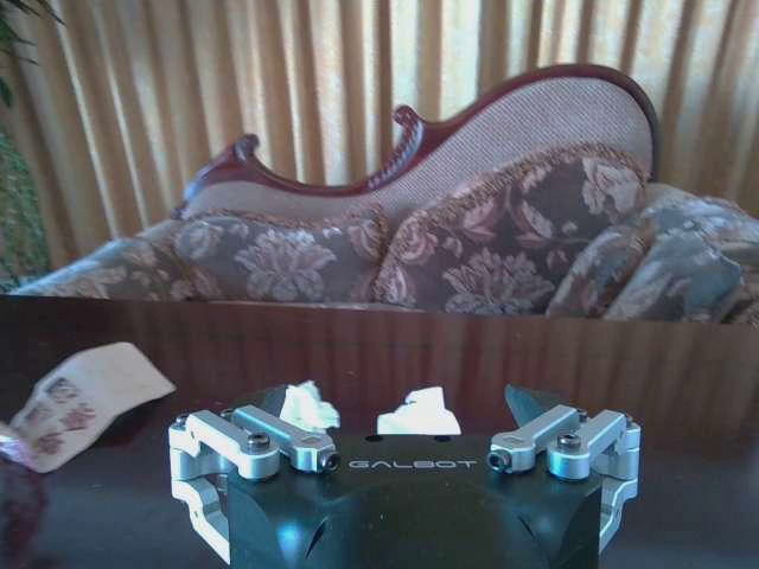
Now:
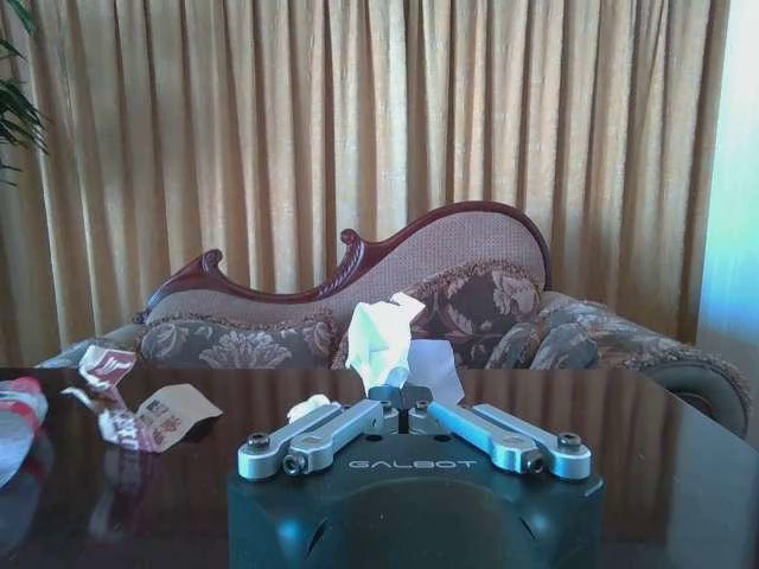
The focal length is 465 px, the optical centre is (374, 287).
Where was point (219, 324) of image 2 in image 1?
[256, 221]
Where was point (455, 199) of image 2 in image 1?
[541, 63]
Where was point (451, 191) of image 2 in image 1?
[535, 52]
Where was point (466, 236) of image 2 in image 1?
[552, 112]
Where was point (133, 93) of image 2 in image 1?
out of view
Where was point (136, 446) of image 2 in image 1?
[21, 457]
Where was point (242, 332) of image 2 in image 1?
[281, 231]
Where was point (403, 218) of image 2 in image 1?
[473, 90]
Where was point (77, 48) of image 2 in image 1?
out of view
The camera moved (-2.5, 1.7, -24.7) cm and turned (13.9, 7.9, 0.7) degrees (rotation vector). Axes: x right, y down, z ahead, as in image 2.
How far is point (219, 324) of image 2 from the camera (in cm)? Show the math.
Match in image 1: (256, 221)
Lens distortion: small
Corrected for the turn = (256, 221) rotated by (-13.9, -7.9, -0.7) degrees = (185, 336)
Disparity in x = 185 - 219 = -34 px
Pixels from centre = 185 - 374 = -189 px
Depth = (focal length × move right - pixels from centre × move ahead) / disparity = (465 × (-2.5) - (-189) × (-24.7)) / (-34) = (-1162.5 - 4668.3) / (-34) = -5830.8 / (-34) = 171.5 cm
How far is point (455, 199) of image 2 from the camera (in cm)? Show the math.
Match in image 1: (541, 63)
Lens distortion: small
Corrected for the turn = (541, 63) rotated by (-13.9, -7.9, -0.7) degrees = (460, 194)
Disparity in x = 460 - 455 = 5 px, too small to triangulate
Depth by eye ≈ 239.6 cm
